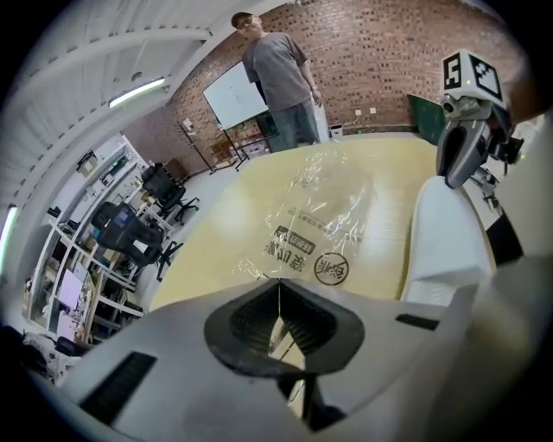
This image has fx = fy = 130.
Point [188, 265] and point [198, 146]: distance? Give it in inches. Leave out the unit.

166.5

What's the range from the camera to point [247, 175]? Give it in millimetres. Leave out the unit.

407

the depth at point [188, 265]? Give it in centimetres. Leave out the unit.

24.5

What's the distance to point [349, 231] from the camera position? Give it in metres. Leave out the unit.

0.167

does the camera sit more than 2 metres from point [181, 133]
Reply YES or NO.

YES

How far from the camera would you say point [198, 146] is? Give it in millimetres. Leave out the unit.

3206

